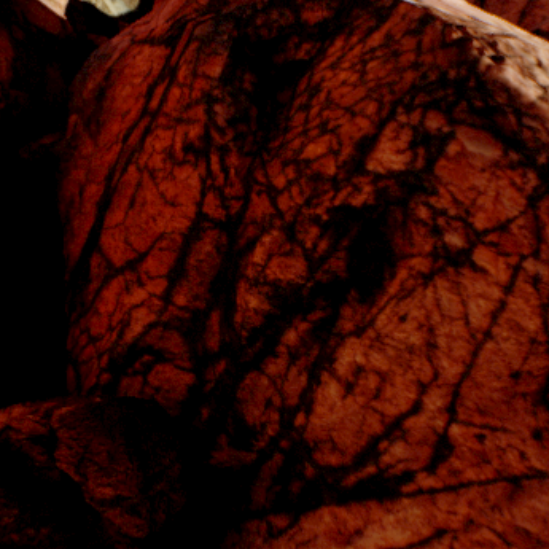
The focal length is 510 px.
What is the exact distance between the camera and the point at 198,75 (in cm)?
1133

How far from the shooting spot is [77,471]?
30.5ft

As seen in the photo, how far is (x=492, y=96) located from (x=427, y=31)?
5.85ft

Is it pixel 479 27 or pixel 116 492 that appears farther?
pixel 479 27

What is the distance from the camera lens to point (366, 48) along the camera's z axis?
10558mm

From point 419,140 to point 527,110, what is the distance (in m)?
1.94

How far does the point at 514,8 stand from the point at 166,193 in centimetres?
2851

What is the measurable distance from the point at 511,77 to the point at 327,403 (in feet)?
23.0

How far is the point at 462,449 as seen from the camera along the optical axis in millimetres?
9744

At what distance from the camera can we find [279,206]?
9790 mm

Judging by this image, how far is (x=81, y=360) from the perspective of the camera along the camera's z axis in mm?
12090

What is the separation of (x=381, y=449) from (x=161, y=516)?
4.51 m

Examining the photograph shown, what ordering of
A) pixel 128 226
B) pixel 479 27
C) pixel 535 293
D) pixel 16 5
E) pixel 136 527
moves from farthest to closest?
1. pixel 16 5
2. pixel 128 226
3. pixel 479 27
4. pixel 136 527
5. pixel 535 293

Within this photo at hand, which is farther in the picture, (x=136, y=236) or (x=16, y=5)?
(x=16, y=5)

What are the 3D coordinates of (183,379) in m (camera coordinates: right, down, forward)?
(-2.00, 2.29, 10.98)

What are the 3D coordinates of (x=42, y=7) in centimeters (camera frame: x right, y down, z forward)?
(-908, -1038, 1951)

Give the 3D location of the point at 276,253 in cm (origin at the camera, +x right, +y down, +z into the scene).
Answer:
(0, -39, 983)

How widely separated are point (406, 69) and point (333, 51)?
7.28ft

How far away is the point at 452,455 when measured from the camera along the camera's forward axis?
976 cm

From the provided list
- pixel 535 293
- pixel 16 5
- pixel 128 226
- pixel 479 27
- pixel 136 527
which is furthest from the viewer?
pixel 16 5

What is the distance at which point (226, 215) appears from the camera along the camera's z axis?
1044cm

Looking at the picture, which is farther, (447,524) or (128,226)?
(128,226)

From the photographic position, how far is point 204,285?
10768mm
